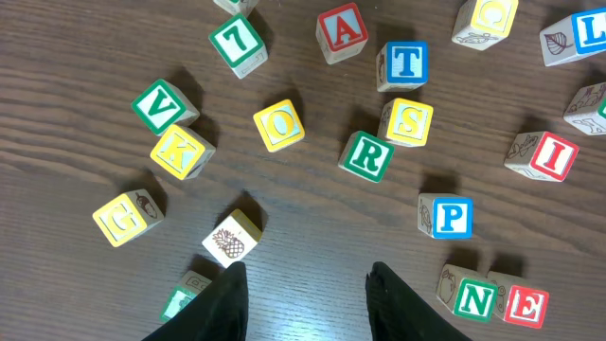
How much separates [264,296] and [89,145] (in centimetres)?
19.0

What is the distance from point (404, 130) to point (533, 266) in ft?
0.561

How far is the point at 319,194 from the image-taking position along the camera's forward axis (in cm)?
25.4

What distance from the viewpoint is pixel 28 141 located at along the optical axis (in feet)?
0.811

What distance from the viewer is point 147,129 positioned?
24.9 cm

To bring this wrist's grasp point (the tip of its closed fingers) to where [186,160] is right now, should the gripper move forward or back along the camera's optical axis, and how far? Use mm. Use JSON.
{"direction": "forward", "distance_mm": 125}

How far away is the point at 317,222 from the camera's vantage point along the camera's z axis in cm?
25.5

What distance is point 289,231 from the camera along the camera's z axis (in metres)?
0.255

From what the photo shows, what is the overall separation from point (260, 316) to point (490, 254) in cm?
20.2

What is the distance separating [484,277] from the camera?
0.828ft

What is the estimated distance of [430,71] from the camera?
25.2 cm

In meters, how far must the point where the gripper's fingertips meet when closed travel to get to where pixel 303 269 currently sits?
0.169

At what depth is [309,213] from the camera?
0.255m

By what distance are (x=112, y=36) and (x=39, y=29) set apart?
0.058m

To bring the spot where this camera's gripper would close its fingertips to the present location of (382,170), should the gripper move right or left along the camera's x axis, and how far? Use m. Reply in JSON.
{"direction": "right", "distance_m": 0.057}

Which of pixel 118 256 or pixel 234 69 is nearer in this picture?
pixel 234 69

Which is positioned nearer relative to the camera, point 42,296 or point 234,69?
point 234,69

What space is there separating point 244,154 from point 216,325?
7.66 inches

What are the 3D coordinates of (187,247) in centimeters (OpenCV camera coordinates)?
(-9.8, 6.4, 25.4)

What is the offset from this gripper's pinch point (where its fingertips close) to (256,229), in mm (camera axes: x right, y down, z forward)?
(-38, 13, 151)

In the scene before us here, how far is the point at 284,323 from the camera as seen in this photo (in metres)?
0.259

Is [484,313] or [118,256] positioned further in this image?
[118,256]

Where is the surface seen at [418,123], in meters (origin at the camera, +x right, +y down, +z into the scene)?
(0.083, -0.034, 0.224)

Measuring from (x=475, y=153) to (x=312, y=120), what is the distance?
0.139 m

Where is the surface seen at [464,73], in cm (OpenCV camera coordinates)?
(13.2, -8.1, 25.3)
